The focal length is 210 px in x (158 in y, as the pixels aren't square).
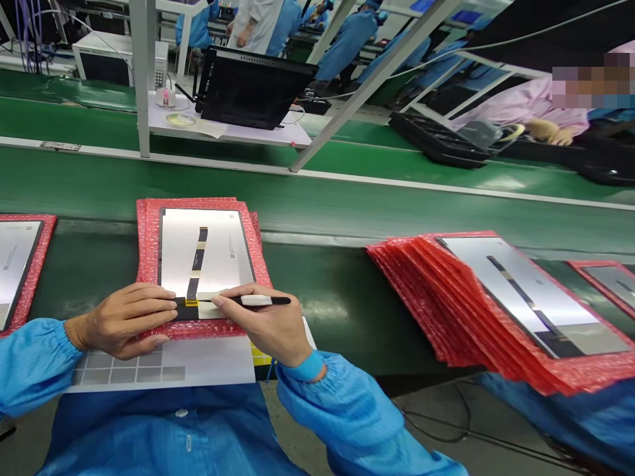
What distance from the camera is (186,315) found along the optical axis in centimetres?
24.9

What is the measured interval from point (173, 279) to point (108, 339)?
12.3 centimetres

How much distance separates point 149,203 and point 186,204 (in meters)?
0.070

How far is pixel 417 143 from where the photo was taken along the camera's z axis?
140.5cm

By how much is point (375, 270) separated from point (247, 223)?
361mm

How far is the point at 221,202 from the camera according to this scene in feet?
1.240

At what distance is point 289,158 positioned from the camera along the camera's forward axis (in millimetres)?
838

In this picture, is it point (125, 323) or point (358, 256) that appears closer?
point (125, 323)

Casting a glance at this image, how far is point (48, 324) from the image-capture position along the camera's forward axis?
147mm

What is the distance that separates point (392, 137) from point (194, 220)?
1.574 metres

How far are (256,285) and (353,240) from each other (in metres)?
0.426

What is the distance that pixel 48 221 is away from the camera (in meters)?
0.205

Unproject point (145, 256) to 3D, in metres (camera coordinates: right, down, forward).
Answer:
(-0.233, 0.040, 0.249)

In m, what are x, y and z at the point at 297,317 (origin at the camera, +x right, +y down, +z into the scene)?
(-0.019, 0.117, 0.265)

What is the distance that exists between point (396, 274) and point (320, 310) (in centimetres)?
20.9

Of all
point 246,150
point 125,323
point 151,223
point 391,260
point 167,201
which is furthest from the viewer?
point 246,150

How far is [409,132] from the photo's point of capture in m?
1.422

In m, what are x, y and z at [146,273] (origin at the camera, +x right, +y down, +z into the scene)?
(-0.220, 0.072, 0.238)

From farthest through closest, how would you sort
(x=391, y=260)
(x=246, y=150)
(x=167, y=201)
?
(x=246, y=150)
(x=391, y=260)
(x=167, y=201)

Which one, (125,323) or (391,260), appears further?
(391,260)

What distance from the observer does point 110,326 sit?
0.509 feet

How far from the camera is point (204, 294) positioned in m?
0.273

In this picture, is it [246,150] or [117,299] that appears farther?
[246,150]
